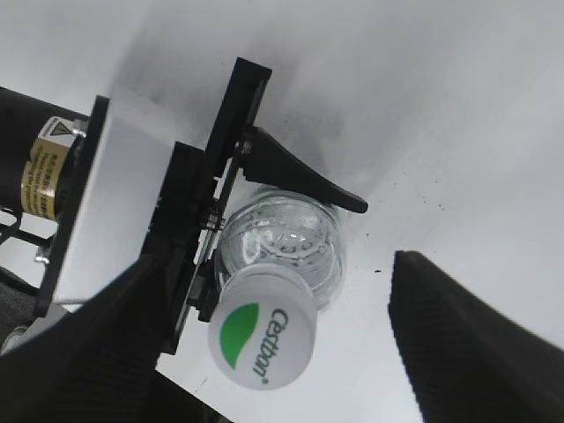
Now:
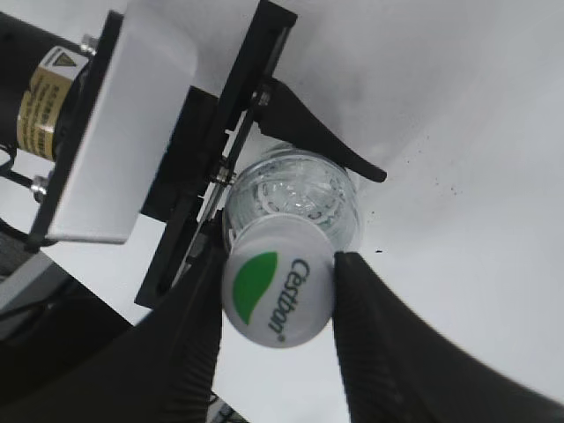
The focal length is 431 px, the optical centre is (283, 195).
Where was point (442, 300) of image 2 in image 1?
hidden
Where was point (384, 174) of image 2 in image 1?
[365, 205]
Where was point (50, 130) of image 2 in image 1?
[51, 195]
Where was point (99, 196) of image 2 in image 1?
[96, 262]
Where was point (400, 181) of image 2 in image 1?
[387, 204]
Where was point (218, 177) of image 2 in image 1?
[208, 224]
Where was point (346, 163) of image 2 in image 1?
[328, 198]
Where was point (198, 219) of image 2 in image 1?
[195, 262]
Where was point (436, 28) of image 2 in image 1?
[406, 62]
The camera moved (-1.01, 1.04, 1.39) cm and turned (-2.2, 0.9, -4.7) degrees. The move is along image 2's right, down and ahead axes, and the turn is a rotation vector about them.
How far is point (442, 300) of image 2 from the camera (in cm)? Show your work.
Same point in image 1: hidden, so can't triangulate
Estimated depth ≈ 28.8 cm
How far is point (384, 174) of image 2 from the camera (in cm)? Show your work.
Same point in image 1: (365, 205)
Lens distortion: small
Corrected for the turn = (365, 205) rotated by (2.2, -0.9, 4.7) degrees = (358, 195)
Shift in x = 358 - 384 = -26 px
Pixels from centre = 358 - 283 = 75 px
Depth = (focal length × move right - pixels from centre × move ahead) / shift = (431 × (-1.01) - 75 × 1.39) / (-26) = (-435.31 - 104.25) / (-26) = -539.56 / (-26) = 20.8 cm
